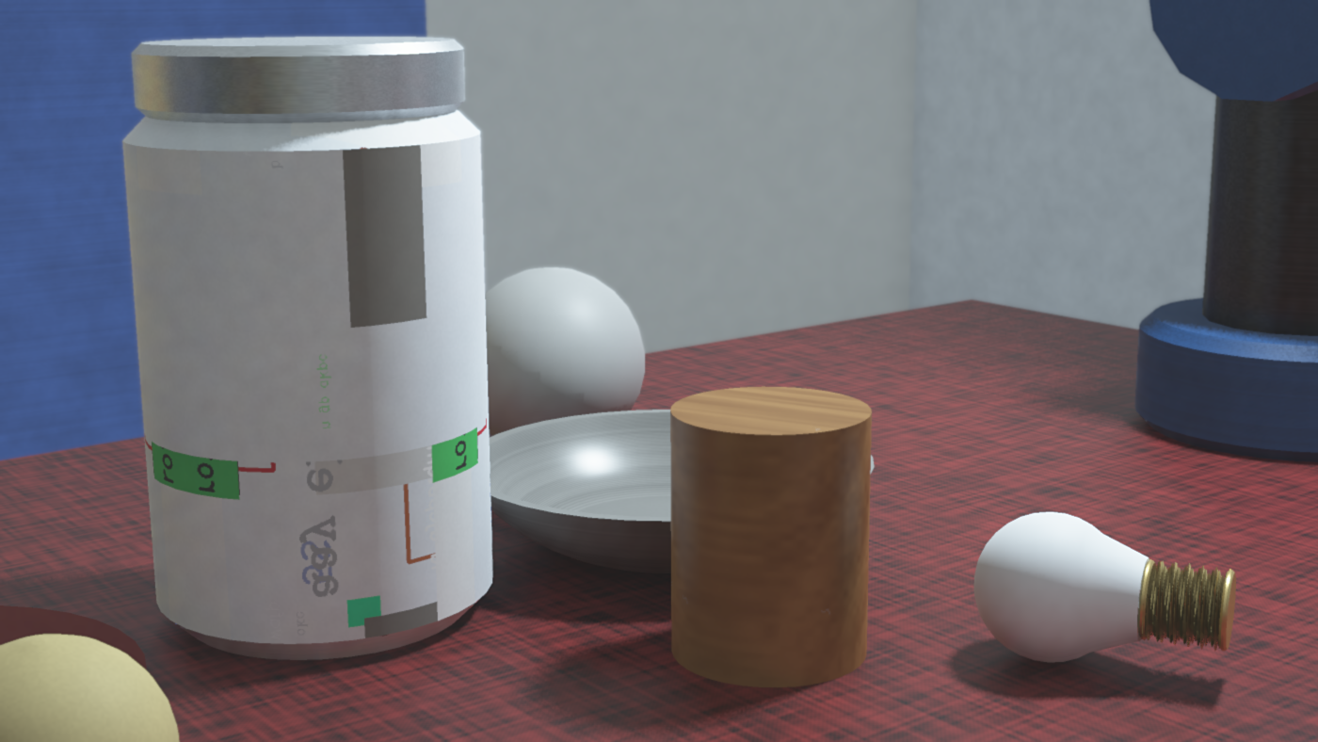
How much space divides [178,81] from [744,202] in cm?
398.0

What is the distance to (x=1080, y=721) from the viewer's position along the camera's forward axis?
0.331m

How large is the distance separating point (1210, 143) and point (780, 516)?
144.07 inches

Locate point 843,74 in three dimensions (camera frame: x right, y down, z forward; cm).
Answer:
(47.0, -75.6, 439.2)

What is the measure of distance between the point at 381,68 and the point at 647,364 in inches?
12.40

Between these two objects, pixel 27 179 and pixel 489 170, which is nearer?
pixel 27 179

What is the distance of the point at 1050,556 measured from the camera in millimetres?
346

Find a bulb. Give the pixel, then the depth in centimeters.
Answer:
(1091, 592), 34.4 centimeters

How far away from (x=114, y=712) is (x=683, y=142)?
12.947 ft

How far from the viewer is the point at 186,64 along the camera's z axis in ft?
1.109

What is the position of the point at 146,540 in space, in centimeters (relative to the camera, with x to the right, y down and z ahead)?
(-13.2, 4.4, 44.4)

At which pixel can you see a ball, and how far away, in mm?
[558, 348], 492 mm

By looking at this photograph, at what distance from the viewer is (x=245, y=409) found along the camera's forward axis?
13.64 inches

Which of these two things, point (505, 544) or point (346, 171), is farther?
point (505, 544)

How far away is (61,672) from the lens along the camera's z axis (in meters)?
0.260

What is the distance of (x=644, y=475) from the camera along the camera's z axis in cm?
47.2

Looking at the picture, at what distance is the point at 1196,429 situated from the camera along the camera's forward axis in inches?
20.55

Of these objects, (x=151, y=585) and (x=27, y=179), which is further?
(x=27, y=179)

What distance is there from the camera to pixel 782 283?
173.41 inches
